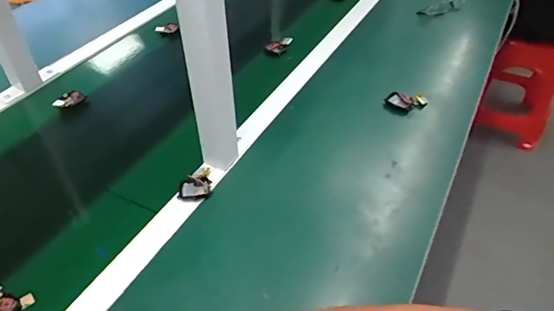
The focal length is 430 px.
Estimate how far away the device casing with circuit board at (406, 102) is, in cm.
76.0
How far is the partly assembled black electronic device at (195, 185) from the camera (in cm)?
62.2
